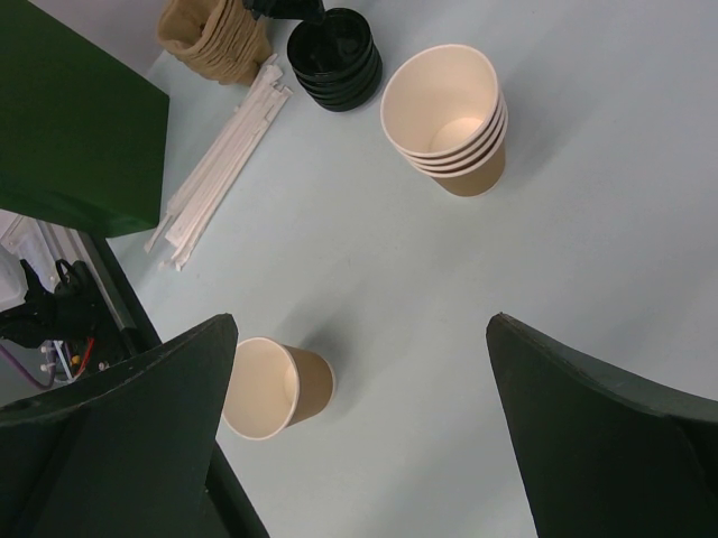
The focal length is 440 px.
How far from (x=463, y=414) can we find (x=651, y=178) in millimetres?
257

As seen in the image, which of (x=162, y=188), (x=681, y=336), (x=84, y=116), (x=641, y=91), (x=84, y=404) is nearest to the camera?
(x=84, y=404)

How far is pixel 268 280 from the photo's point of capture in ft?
1.684

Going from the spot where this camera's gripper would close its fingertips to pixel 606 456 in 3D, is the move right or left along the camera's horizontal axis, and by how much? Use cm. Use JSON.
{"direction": "right", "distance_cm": 4.5}

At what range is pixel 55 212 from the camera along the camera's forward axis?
21.38 inches

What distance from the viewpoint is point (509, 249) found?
0.402m

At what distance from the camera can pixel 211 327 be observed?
128 mm

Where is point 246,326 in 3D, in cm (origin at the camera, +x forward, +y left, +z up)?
(51.4, 13.8, -6.5)

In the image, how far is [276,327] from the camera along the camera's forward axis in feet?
1.626

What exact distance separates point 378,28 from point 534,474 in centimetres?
53.3

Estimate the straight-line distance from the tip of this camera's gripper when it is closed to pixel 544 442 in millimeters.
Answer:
68

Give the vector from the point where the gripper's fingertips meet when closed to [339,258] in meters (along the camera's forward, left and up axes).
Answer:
(0.328, 0.026, 0.031)

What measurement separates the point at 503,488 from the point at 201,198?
477mm

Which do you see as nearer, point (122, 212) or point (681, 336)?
point (681, 336)

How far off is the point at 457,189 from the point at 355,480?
0.960ft

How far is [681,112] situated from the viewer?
0.365m

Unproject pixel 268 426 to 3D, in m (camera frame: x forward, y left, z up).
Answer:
(0.396, 0.086, -0.140)

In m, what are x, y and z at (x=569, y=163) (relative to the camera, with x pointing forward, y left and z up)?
(0.395, -0.186, 0.099)

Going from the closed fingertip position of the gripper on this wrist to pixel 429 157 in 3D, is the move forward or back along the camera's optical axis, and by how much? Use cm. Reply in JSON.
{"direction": "forward", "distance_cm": 17.3}

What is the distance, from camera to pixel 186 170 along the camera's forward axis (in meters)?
0.611

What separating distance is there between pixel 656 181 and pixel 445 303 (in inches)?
8.06

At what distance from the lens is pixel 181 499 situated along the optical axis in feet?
0.347

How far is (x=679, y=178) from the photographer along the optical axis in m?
0.356

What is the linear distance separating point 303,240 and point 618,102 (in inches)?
13.33

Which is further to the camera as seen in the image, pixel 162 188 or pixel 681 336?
pixel 162 188

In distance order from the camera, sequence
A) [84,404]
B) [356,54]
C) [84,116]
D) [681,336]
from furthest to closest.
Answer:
[84,116]
[356,54]
[681,336]
[84,404]

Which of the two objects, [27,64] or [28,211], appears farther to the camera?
[28,211]
